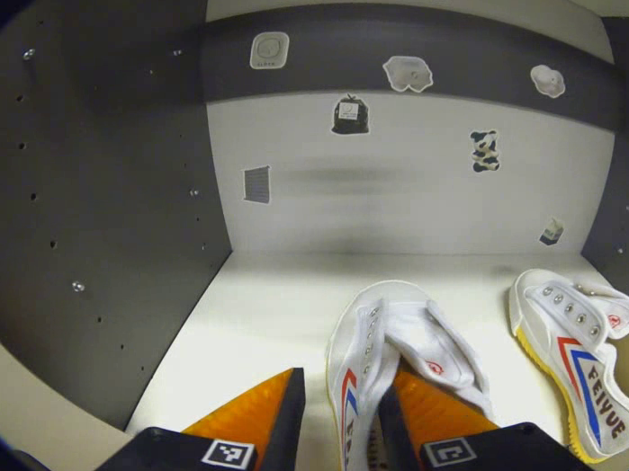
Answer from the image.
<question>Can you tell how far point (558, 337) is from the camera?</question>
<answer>14.1 cm or so.</answer>
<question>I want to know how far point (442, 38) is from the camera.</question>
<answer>Roughly 19.4 cm.</answer>
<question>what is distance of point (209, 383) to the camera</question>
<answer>I'd say 19.0 cm.</answer>
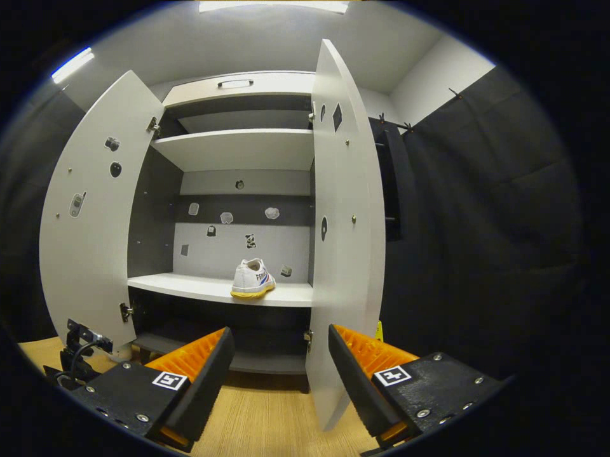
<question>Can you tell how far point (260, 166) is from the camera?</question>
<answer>69.1 cm or so.</answer>
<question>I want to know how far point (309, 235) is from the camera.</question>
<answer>Roughly 69.7 cm.</answer>
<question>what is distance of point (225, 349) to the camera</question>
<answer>I'd say 11.2 cm.</answer>
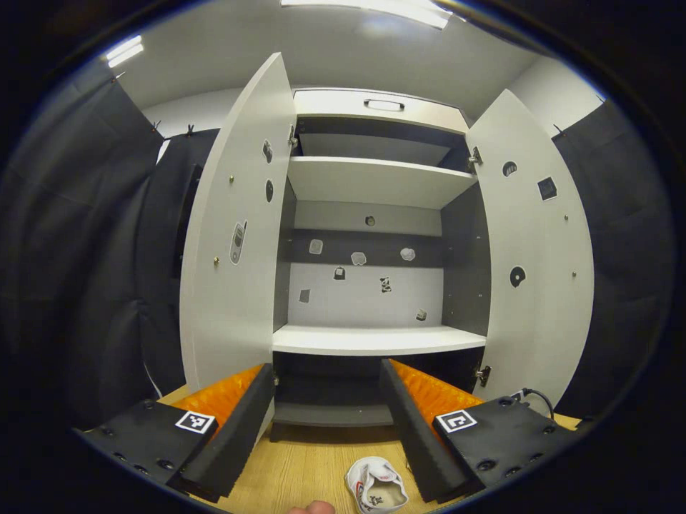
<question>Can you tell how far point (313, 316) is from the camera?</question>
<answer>69.5 cm or so.</answer>
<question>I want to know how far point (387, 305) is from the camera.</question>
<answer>Roughly 71.2 cm.</answer>
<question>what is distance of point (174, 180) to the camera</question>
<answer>I'd say 85.0 cm.</answer>
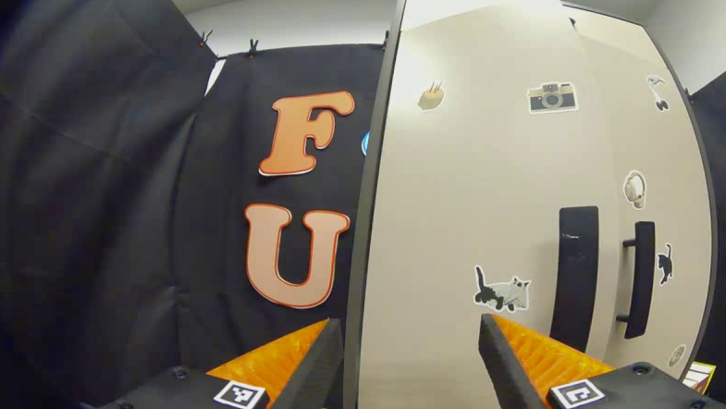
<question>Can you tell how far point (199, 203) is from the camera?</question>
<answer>85.7 cm or so.</answer>
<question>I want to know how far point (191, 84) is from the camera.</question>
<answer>Roughly 89.0 cm.</answer>
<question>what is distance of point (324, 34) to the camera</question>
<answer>I'd say 116.4 cm.</answer>
